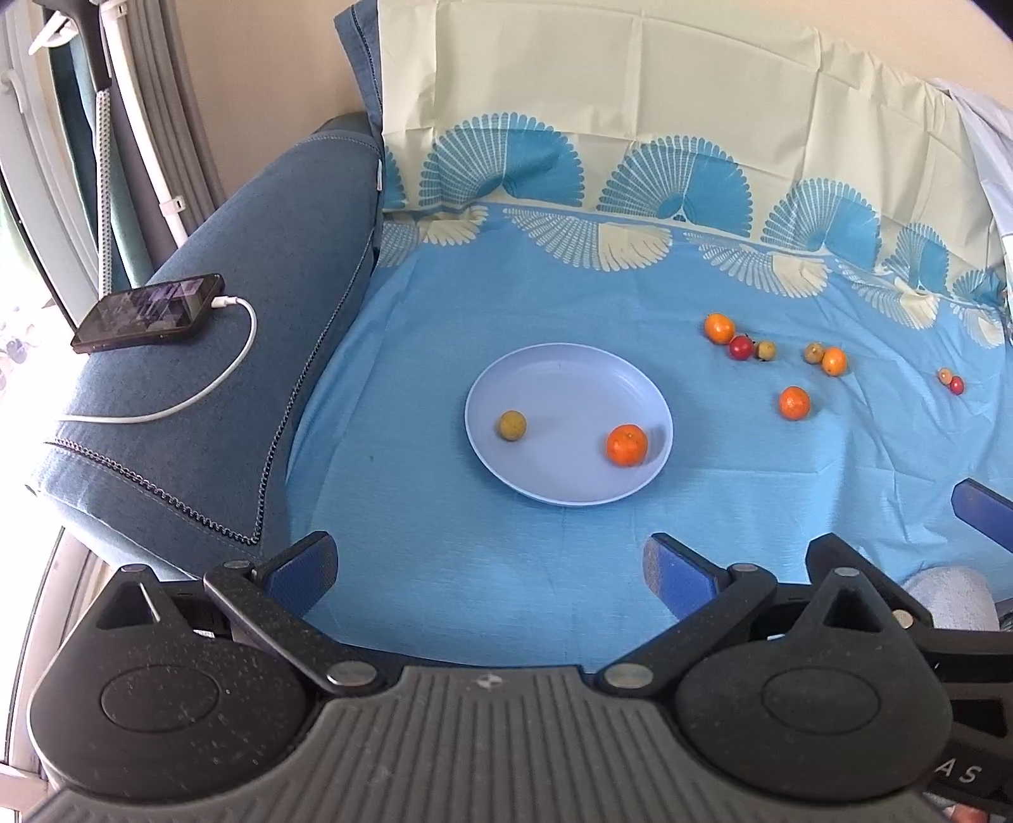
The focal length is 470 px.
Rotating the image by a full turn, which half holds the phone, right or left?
left
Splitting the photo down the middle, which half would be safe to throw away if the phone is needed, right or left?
right
